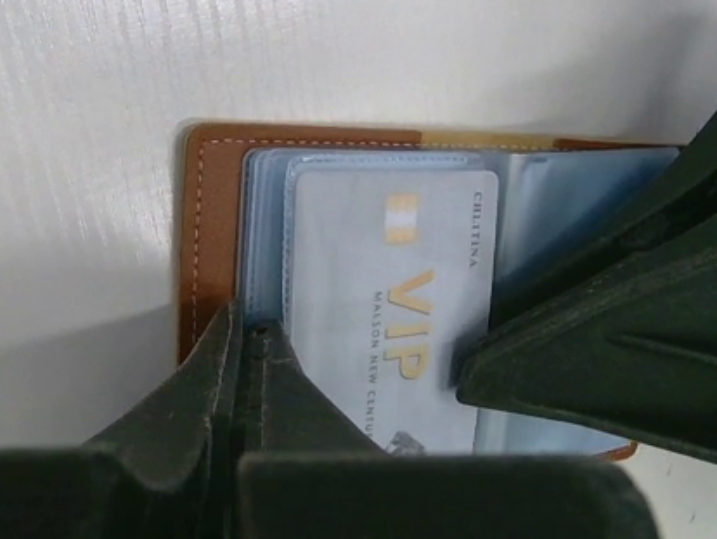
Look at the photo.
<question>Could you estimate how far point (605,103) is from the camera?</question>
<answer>Along the camera's viewing axis, point (605,103) is 20.2 centimetres out.</answer>
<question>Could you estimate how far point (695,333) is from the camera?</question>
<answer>Along the camera's viewing axis, point (695,333) is 16.2 centimetres out.</answer>
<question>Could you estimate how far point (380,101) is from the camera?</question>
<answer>Along the camera's viewing axis, point (380,101) is 15.9 centimetres out.</answer>
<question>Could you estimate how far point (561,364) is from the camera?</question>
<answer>Along the camera's viewing axis, point (561,364) is 16.6 centimetres out.</answer>
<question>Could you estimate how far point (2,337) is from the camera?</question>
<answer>Along the camera's viewing axis, point (2,337) is 12.6 centimetres out.</answer>
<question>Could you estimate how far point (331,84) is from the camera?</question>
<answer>Along the camera's viewing axis, point (331,84) is 15.1 centimetres out.</answer>
